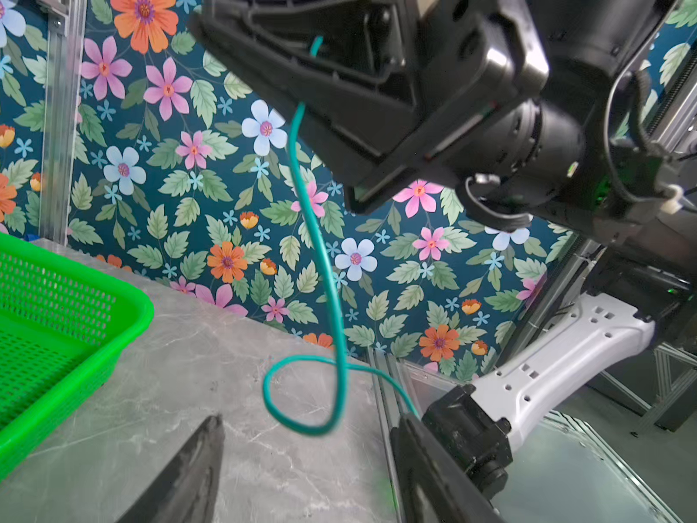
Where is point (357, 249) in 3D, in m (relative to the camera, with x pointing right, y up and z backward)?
(0.015, 0.024, -0.626)

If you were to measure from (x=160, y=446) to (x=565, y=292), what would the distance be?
710 millimetres

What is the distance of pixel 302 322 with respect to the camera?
67.1 centimetres

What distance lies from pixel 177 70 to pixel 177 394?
0.526 meters

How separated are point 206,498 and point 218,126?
598 millimetres

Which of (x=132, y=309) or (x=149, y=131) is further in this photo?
(x=149, y=131)

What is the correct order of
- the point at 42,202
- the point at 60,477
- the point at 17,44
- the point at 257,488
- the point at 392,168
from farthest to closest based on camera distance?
the point at 42,202 > the point at 17,44 > the point at 257,488 > the point at 60,477 > the point at 392,168

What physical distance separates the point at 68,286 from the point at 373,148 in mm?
443

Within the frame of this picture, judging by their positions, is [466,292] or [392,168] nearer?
[392,168]

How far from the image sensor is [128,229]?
587mm

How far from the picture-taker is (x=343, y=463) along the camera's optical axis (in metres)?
0.402

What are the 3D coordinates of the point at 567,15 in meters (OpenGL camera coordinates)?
(0.101, 0.107, -0.149)

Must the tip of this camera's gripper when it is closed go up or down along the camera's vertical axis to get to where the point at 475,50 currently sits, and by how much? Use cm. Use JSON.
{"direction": "up", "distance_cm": 10.9}

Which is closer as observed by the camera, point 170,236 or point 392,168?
point 392,168

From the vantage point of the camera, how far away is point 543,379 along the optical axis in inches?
13.12

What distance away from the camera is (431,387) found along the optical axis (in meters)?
0.651

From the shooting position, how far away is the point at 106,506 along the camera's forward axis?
241mm

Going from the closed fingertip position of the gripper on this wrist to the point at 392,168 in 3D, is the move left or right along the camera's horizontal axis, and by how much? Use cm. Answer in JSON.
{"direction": "right", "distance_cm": 2.8}

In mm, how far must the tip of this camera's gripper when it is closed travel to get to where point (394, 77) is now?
117

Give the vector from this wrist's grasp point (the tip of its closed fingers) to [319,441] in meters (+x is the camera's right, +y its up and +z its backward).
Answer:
(-0.033, -0.189, -0.318)

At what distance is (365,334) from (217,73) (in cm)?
58.3

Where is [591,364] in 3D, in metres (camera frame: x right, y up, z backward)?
(0.251, -0.101, -0.335)

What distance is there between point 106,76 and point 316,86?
66.1 cm

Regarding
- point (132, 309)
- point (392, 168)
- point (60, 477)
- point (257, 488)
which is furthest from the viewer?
point (132, 309)

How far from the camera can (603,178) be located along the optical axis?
7.06 inches

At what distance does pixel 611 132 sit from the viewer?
0.184 m

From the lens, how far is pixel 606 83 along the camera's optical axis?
159 mm
